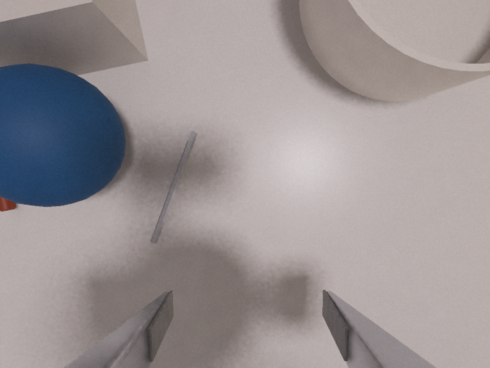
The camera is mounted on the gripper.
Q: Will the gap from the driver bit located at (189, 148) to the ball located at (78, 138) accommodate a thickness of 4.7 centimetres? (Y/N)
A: N
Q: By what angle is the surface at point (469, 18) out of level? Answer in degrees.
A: 0
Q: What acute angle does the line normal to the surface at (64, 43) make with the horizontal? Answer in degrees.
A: 0
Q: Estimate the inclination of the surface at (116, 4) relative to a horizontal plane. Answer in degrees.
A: 90
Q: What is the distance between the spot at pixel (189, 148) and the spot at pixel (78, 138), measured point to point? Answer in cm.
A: 6.1
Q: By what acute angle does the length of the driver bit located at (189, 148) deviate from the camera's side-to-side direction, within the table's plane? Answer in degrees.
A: 69
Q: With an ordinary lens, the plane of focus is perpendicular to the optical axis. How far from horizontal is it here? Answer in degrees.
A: 4
